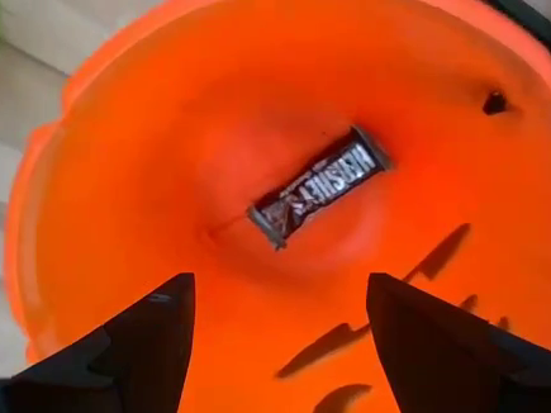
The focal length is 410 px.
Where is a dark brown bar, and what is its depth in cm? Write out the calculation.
Pixel: (322, 186)
Opposite edges: (262, 232), (375, 144)
Size in the image = √((375 - 262)² + (232 - 144)²) = 143 px
Actual size ≈ 8.0 cm
Distance = focal length × actual size / size in the image = 410 × 8.0 / 143 = 22.9 cm
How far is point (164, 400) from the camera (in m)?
0.079
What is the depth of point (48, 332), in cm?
13.1
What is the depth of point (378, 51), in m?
0.125
